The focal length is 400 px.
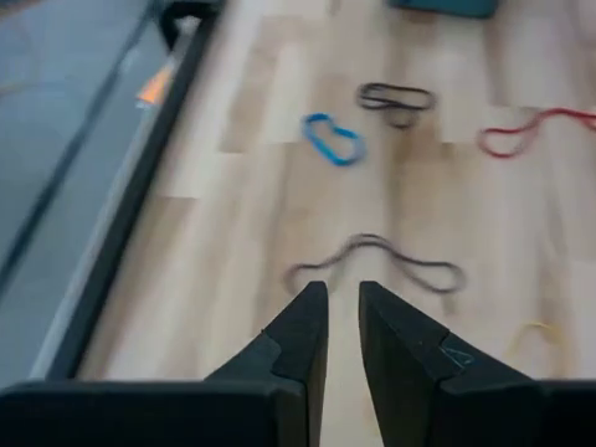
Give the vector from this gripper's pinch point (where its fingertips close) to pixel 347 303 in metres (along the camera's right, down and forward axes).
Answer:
(0.025, 0.041, 0.199)

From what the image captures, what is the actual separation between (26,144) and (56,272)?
0.713m

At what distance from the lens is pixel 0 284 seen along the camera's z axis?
1438 mm

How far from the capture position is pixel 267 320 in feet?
1.025

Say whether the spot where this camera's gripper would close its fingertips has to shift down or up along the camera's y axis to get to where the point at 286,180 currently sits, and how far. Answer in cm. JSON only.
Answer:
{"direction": "up", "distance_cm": 6.0}

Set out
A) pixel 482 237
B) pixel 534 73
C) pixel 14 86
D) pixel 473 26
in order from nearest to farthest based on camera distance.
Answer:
1. pixel 482 237
2. pixel 534 73
3. pixel 473 26
4. pixel 14 86

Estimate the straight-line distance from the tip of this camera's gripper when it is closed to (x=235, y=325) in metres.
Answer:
0.223

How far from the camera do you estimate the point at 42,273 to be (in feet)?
4.688

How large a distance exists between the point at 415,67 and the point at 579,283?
0.259m

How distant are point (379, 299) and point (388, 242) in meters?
0.241

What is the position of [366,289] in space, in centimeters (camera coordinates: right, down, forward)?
(1.7, 1.6, 9.8)

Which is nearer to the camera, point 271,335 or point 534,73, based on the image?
point 271,335

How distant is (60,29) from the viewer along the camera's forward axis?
86.05 inches

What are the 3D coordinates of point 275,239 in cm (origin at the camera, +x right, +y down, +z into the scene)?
(-2.0, 1.3, 34.6)

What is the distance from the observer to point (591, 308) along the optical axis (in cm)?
27.3

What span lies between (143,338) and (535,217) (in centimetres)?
32.8

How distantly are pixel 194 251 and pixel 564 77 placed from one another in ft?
1.256

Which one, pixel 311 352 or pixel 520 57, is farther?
pixel 520 57

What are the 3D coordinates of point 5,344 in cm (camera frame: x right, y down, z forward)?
(-95.8, 39.7, 132.0)

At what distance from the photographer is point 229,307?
323mm

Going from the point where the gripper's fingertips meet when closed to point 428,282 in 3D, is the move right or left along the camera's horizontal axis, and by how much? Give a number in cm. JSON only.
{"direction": "right", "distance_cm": 8.7}

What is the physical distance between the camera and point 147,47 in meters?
1.981

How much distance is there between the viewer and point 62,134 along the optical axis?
1767 mm

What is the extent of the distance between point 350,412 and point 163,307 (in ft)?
0.562

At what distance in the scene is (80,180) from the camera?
1.615 m

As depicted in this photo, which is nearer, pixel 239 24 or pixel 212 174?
pixel 212 174

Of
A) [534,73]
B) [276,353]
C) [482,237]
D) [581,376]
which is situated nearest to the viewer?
[276,353]
